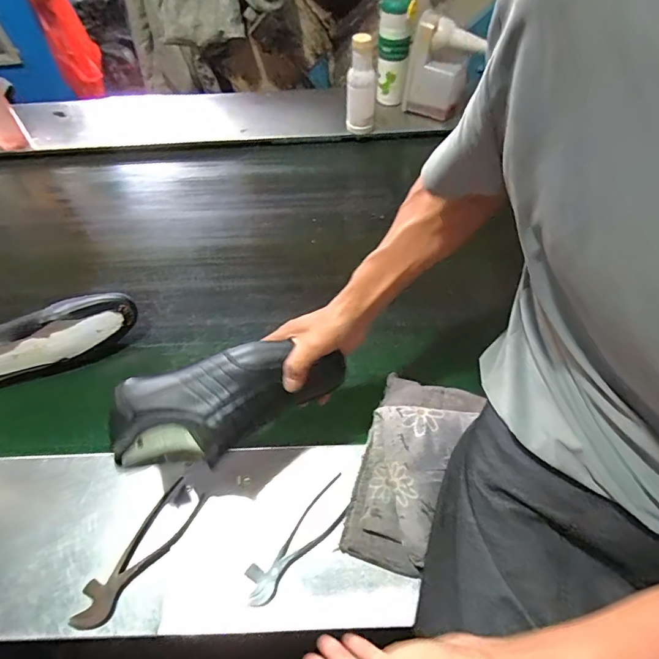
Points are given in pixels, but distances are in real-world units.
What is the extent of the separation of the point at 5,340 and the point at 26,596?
37.8cm

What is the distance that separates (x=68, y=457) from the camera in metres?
0.635

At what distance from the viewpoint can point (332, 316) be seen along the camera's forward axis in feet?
1.696

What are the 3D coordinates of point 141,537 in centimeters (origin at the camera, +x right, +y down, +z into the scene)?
(-24.7, 27.3, 56.8)

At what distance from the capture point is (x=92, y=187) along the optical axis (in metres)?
1.023

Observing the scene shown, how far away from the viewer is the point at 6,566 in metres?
0.563

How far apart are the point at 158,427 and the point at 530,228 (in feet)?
1.401

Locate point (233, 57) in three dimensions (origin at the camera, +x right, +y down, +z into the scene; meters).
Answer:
(-0.300, -0.848, 1.348)

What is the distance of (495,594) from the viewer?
0.401 metres

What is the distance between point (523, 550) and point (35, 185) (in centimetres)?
121.6

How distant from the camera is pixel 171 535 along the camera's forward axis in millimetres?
572

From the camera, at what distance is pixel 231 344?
0.779 metres

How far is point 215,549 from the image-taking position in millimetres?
562

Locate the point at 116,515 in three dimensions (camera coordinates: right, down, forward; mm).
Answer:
(-290, 254, 589)

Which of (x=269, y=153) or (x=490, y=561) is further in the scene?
(x=269, y=153)

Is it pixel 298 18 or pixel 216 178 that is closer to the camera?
pixel 216 178

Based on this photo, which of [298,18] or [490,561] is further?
[298,18]

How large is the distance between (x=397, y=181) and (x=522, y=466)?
28.09 inches

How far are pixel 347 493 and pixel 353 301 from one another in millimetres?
265

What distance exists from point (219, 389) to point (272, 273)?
39.1 centimetres

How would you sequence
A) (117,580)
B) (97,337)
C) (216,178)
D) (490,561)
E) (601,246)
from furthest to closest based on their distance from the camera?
(216,178) > (97,337) > (117,580) > (490,561) > (601,246)

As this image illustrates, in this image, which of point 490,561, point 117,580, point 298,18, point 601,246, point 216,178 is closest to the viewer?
point 601,246

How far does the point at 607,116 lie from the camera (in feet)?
0.701
